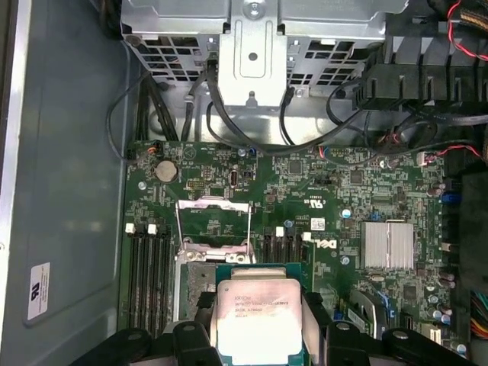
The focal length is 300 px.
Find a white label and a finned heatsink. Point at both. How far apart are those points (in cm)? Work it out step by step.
White label: pixel (38, 290), depth: about 17.6 cm
Finned heatsink: pixel (388, 244), depth: about 27.5 cm
Difference in the image plane: about 25.4 cm
Depth difference = 27.5 - 17.6 = 9.9 cm
Total distance = sqrt(difference in the image plane^2 + depth difference^2) = sqrt(25.4^2 + 9.9^2) = 27.3 cm
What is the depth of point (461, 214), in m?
0.26
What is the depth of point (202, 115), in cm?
31.0
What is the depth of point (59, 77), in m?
0.18
